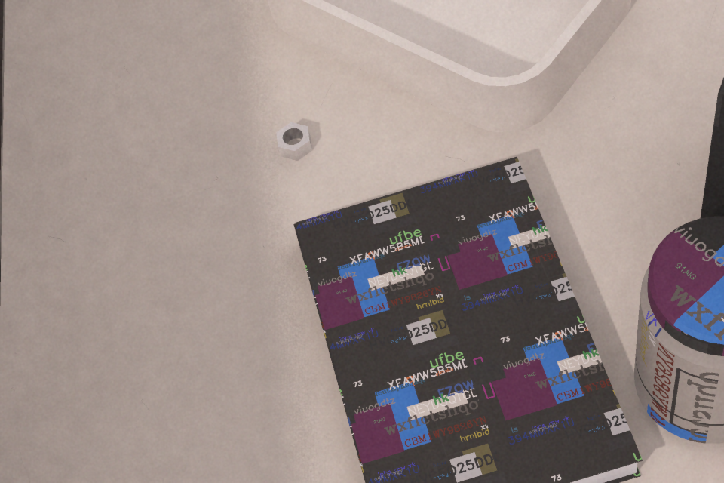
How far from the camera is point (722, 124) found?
57.8 cm

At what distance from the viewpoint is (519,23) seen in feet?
2.623

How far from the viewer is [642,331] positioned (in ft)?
1.956

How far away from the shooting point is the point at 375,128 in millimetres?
775

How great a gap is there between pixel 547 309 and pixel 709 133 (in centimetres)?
15.8

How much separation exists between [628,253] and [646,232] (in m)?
0.017

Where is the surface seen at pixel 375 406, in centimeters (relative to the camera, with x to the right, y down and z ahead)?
(0.7, 8.4, 65.4)

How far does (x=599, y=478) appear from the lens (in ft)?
2.066

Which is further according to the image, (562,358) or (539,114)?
(539,114)

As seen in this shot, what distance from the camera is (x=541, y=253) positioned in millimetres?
688

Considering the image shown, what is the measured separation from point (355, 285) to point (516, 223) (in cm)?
9.4

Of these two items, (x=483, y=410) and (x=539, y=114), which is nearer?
(x=483, y=410)

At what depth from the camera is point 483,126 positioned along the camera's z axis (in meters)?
0.762

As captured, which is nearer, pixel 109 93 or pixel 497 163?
pixel 497 163

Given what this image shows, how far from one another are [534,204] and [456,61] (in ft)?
0.423

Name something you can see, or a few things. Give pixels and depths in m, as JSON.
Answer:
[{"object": "nut", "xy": [291, 134], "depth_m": 0.776}]

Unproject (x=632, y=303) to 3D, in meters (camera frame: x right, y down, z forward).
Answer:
(0.145, 0.033, 0.688)

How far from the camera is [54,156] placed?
2.623ft
